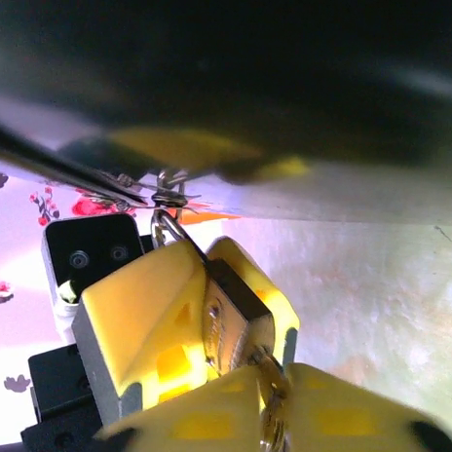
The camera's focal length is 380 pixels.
Should you shift left or right to be lined up with the brass padlock at (230, 326)?
A. left
B. right
A.
Distance, please: fingertips to the key at (269, 403). I need it in inches.
0.5 in
Given the wrist camera frame, should the end effector be moved up or down to point directly at the brass padlock at (230, 326)?
A. down
B. up
B.
